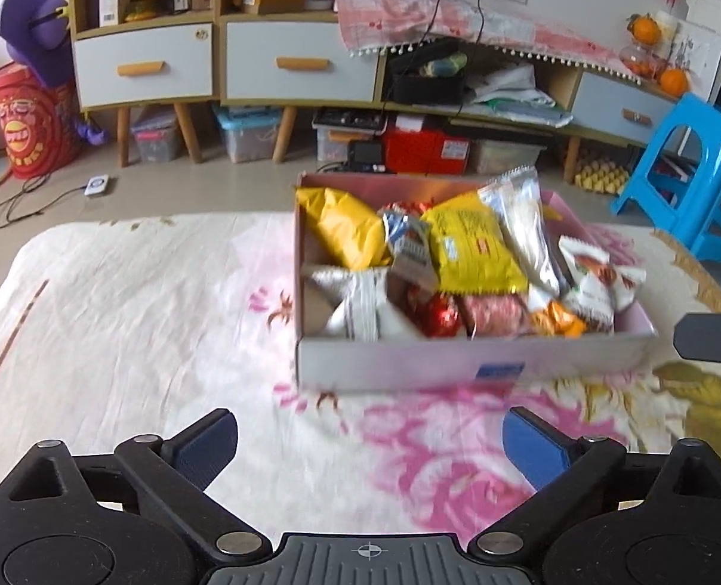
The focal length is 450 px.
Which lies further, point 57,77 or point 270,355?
point 57,77

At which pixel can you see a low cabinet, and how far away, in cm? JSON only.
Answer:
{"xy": [276, 60], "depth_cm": 93.3}

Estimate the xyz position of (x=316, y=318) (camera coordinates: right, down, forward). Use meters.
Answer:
(-0.027, 0.016, 0.269)

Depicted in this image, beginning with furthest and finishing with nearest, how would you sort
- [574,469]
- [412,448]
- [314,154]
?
1. [314,154]
2. [412,448]
3. [574,469]

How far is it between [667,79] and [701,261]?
0.618m

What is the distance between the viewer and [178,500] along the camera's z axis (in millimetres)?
70

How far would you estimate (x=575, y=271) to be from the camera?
28.9 centimetres

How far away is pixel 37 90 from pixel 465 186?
1.204 m

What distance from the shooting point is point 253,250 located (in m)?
0.367

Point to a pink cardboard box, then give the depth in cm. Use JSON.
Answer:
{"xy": [467, 364], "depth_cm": 25.9}

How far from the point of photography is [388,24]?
0.900 meters

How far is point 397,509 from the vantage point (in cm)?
21.8

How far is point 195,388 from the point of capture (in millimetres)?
262

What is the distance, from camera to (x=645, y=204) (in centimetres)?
104.3

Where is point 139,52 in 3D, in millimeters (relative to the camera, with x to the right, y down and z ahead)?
(-527, -573, 852)

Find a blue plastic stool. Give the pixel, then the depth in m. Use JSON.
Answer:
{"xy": [712, 173], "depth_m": 0.811}

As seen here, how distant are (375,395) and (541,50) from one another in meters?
1.080

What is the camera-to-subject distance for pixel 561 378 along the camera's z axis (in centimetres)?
28.4

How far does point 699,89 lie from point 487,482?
1.498 m

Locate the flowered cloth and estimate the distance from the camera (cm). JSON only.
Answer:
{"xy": [133, 322], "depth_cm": 29.4}

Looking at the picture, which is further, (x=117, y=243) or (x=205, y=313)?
(x=117, y=243)
